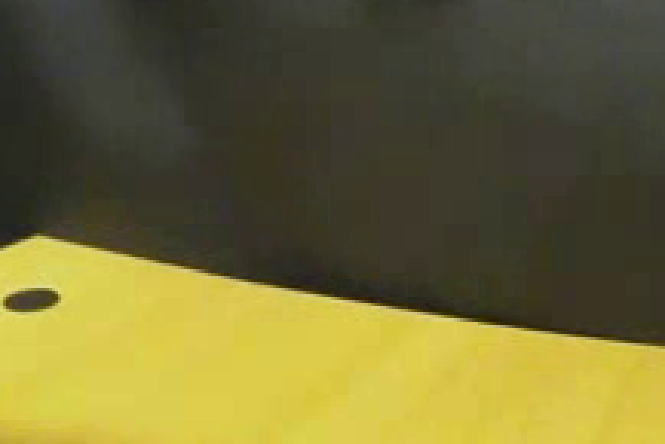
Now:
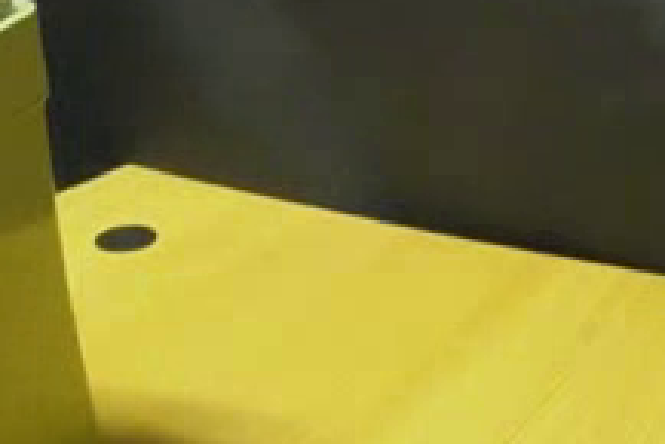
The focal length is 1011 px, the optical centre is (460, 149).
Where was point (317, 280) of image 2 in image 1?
[198, 336]
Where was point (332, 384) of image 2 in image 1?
[204, 426]
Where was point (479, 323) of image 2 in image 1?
[342, 372]
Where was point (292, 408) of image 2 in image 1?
out of view
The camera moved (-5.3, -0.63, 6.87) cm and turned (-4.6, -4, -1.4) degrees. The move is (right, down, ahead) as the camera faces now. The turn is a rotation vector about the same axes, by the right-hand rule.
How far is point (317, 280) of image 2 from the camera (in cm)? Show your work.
In image 1: (198, 336)
Lens distortion: too large to triangulate
Estimated depth ≈ 73.6 cm
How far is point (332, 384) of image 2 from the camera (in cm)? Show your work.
In image 1: (204, 426)
Lens distortion: too large to triangulate
Estimated depth ≈ 59.5 cm
